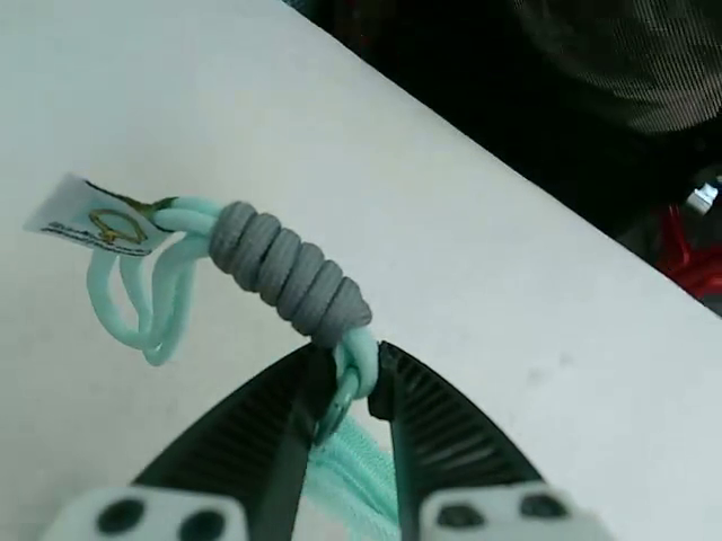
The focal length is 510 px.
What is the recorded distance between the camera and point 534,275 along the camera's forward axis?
16.86 inches

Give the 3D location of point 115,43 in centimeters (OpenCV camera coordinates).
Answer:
(-21.2, -18.7, 41.8)

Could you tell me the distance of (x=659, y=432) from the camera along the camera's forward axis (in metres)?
0.403

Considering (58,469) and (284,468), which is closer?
(284,468)

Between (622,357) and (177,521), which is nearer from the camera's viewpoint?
(177,521)

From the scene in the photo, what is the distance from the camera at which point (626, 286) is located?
1.458ft

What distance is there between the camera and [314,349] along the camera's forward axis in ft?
0.396

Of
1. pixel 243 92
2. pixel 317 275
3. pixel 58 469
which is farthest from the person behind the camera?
pixel 243 92

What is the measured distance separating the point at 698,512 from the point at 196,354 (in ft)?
1.287

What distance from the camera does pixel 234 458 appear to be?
0.284ft

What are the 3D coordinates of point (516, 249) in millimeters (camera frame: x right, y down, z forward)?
(121, -18, 433)

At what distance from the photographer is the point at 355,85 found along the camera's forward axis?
45.6cm

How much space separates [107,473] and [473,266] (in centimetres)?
29.6

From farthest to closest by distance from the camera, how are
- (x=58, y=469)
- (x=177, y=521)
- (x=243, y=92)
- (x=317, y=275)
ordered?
(x=243, y=92) > (x=58, y=469) > (x=317, y=275) > (x=177, y=521)

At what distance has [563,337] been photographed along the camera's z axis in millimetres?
414

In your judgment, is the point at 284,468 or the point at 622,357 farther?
the point at 622,357

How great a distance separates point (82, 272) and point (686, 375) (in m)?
0.475

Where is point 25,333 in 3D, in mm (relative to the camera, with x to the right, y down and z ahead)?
(-226, 40, 330)

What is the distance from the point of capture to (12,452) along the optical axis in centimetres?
30.5

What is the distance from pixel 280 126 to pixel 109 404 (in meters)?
0.245

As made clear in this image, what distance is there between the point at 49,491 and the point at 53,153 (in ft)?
0.767

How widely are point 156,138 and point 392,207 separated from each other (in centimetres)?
19.3

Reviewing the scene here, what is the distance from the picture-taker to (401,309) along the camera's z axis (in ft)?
1.287
